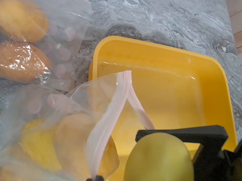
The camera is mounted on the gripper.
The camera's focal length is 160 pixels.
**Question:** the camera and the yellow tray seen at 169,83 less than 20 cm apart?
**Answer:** no

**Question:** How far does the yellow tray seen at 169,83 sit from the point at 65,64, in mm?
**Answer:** Around 265 mm, point to point.

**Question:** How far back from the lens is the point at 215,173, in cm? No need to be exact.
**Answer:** Looks like 16 cm.

